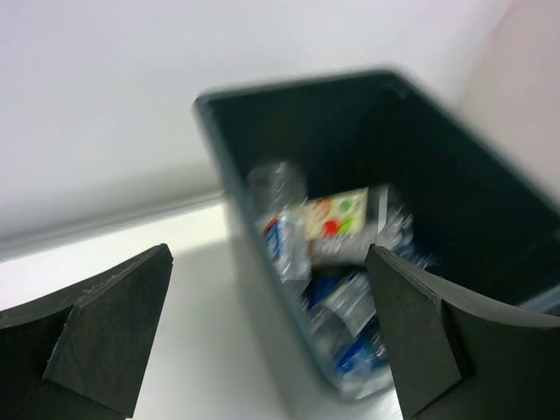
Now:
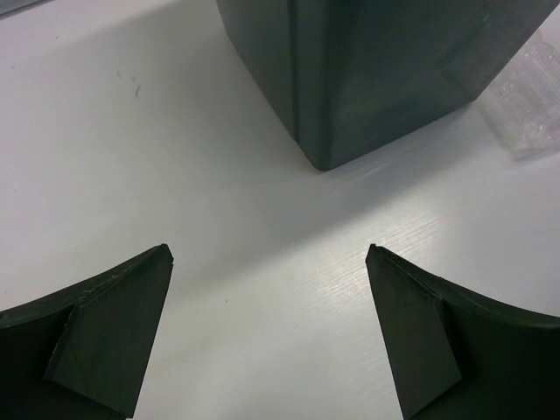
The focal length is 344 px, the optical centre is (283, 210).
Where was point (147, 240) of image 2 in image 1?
out of view
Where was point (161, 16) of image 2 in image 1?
[189, 264]
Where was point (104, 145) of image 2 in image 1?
hidden
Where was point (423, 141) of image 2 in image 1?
[369, 403]
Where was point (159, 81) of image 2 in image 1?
[181, 323]
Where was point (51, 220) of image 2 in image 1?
out of view
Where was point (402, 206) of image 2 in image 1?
out of view
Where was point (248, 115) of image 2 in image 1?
[243, 365]
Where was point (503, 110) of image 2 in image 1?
hidden
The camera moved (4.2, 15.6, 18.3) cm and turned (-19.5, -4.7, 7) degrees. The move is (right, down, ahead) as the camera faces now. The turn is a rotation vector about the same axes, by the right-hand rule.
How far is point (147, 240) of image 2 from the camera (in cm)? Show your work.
Same point in image 1: out of view, so can't triangulate
Estimated depth ≈ 33.2 cm
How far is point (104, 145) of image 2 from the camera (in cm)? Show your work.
Same point in image 1: hidden, so can't triangulate
Estimated depth ≈ 37.5 cm
